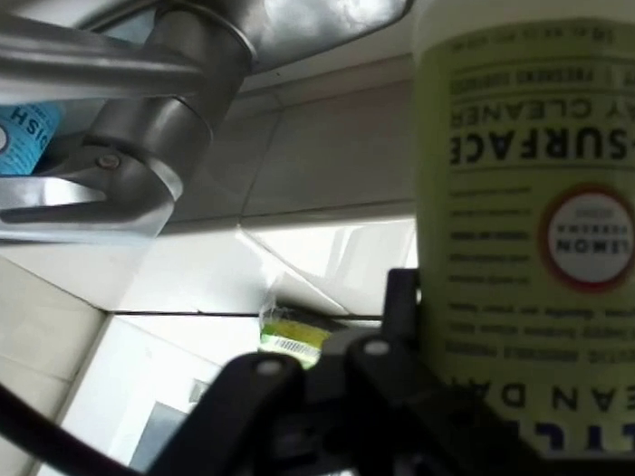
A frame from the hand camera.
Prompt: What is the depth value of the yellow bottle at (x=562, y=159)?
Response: Approximately 12.2 centimetres.

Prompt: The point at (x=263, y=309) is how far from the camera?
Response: Approximately 47.7 centimetres.

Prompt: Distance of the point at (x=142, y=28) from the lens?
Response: Approximately 38.0 centimetres.

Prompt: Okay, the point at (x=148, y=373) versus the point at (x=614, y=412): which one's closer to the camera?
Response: The point at (x=614, y=412).

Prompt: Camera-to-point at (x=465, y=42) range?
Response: Approximately 13.3 centimetres.

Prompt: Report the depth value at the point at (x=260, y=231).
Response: Approximately 36.9 centimetres.

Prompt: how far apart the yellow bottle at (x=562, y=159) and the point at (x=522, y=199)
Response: Approximately 1.1 centimetres.

